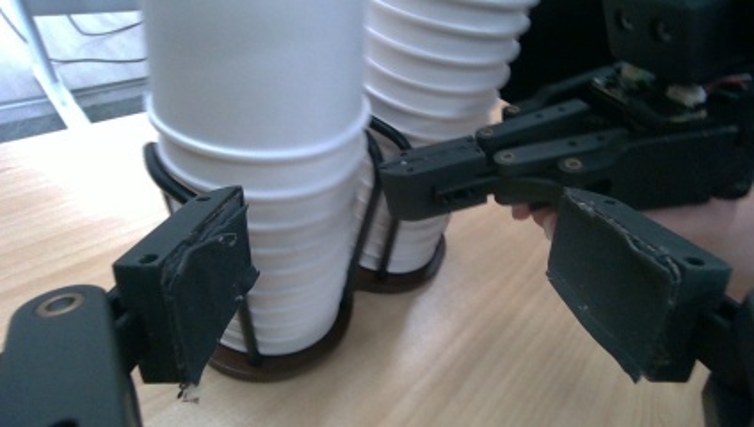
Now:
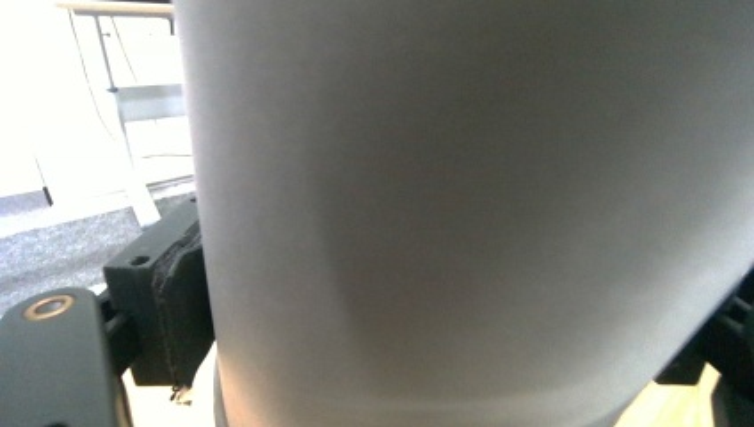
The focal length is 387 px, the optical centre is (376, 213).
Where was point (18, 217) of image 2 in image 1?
out of view
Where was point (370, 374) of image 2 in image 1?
out of view
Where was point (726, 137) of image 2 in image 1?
out of view
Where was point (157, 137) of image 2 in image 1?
[76, 41]
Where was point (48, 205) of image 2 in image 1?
out of view
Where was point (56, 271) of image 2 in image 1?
out of view
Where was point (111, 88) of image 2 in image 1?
out of view
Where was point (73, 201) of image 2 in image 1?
out of view
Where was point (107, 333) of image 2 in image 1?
on the gripper
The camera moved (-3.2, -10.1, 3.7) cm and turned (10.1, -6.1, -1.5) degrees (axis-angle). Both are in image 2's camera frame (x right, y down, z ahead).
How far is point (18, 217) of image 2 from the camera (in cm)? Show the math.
Match in image 1: out of view, so can't triangulate
Depth: about 132.9 cm
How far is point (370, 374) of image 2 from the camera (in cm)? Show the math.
Match in image 1: out of view, so can't triangulate
Depth: about 6.0 cm
